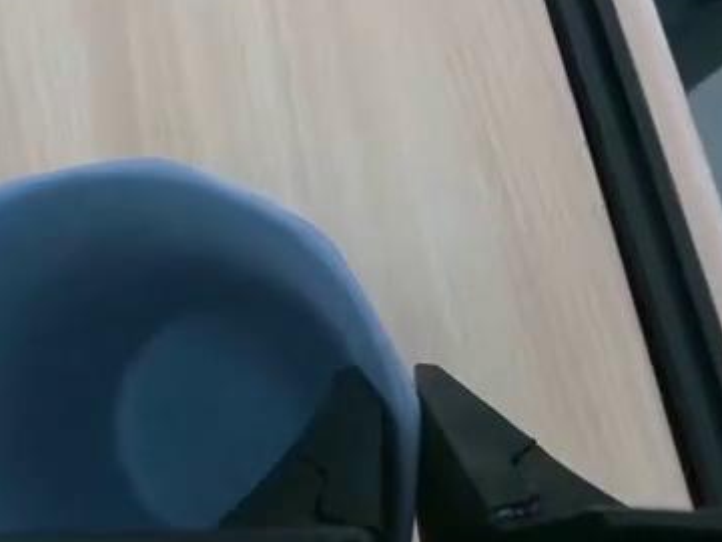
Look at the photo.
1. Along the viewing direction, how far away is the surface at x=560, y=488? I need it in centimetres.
6.6 cm
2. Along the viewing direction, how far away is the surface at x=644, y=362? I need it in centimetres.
19.6 cm
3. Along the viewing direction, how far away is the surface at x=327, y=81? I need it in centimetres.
20.4 cm
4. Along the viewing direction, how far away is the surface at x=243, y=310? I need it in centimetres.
14.6 cm
